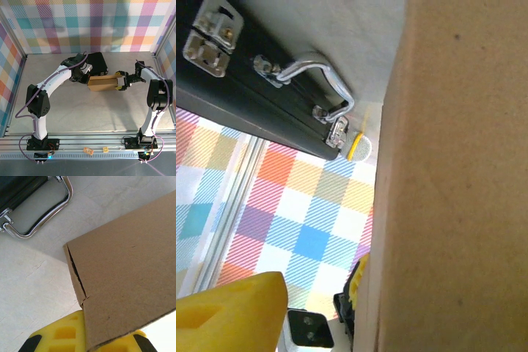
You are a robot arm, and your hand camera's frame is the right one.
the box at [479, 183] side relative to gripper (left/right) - Right.
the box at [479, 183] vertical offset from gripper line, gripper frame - Up 0.041 metres.
